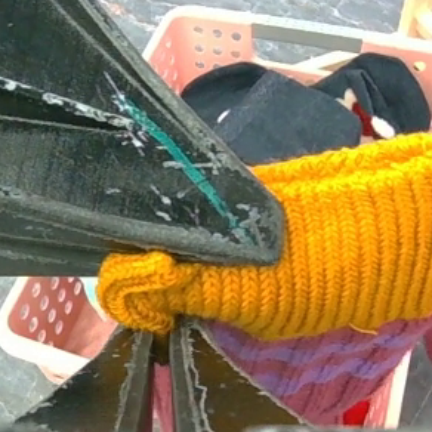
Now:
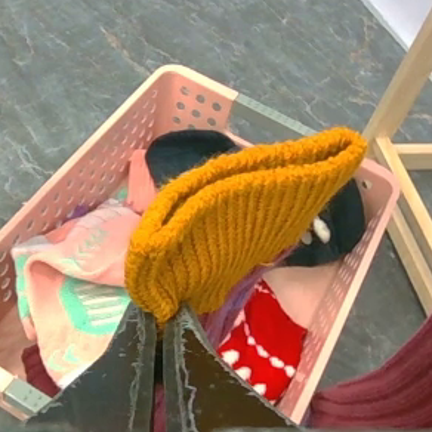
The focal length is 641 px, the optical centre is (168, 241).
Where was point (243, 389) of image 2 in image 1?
on the gripper
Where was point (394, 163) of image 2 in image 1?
out of view
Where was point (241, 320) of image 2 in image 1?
hidden
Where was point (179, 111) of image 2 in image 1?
[199, 54]
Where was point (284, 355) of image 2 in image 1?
hidden
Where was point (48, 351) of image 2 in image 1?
hidden
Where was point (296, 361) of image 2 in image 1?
hidden
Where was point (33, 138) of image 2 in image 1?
hidden
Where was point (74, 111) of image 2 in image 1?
hidden
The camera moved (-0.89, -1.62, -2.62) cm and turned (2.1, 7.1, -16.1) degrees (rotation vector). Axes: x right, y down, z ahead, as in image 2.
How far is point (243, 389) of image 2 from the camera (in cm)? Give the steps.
Same point in image 1: it moves with the camera, so can't triangulate
Estimated depth ≈ 9.1 cm
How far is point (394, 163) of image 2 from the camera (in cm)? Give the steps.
Same point in image 1: out of view, so can't triangulate
Estimated depth ≈ 56.3 cm
